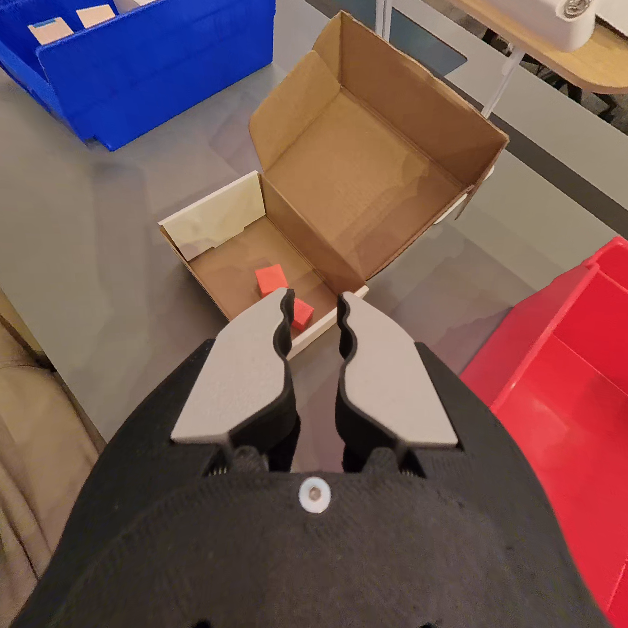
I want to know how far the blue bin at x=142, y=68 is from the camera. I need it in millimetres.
Approx. 272 mm

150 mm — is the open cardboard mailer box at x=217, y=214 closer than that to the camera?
No

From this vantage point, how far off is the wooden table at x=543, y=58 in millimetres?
Approx. 182 mm

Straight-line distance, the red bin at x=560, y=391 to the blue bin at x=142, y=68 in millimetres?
Approx. 533 mm

